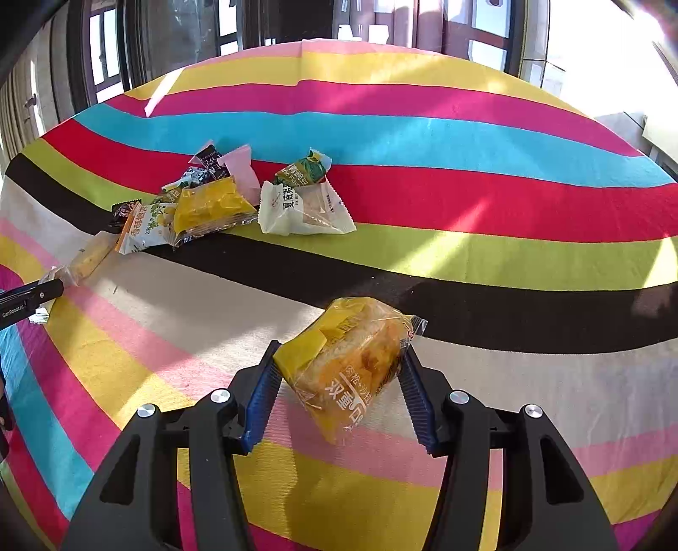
Trimming the picture strip by strip from its top, does the white packet at (x=301, y=208) survive longer than the yellow bread packet at (x=348, y=360)?
no

Reading the picture as a north-up map, is the yellow bread packet at (x=348, y=360) further north than the white packet at (x=301, y=208)?
no

